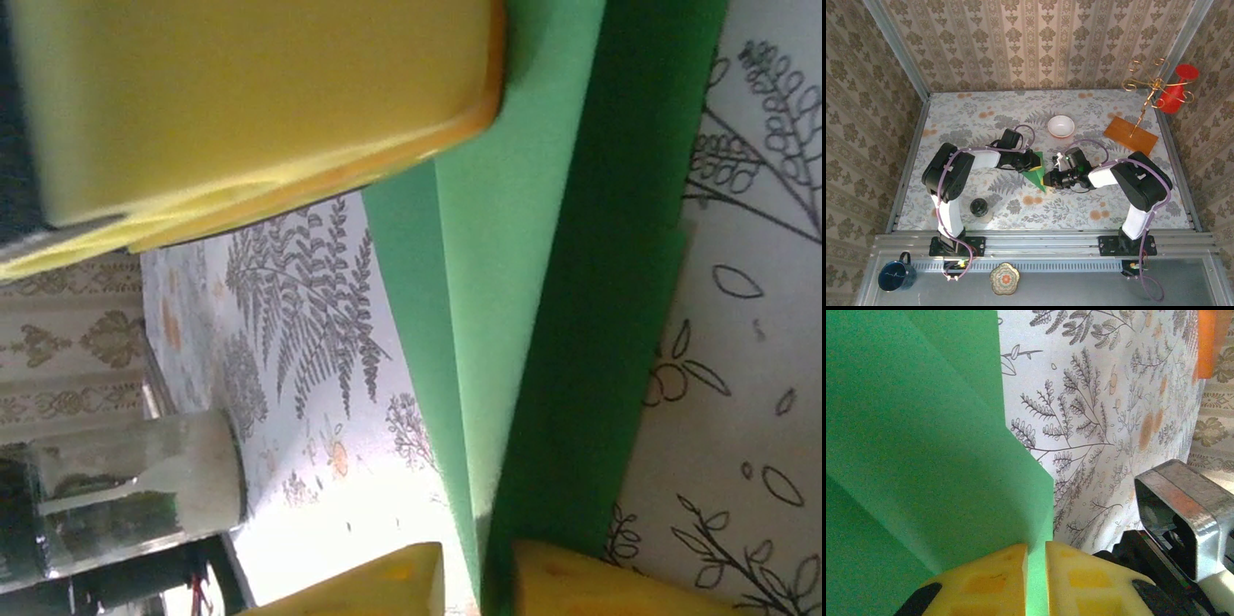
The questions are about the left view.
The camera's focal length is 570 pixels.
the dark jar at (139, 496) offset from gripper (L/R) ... 15.4 centimetres left.
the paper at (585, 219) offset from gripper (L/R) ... 1.3 centimetres right.
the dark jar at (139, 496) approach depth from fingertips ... 14.0 centimetres.
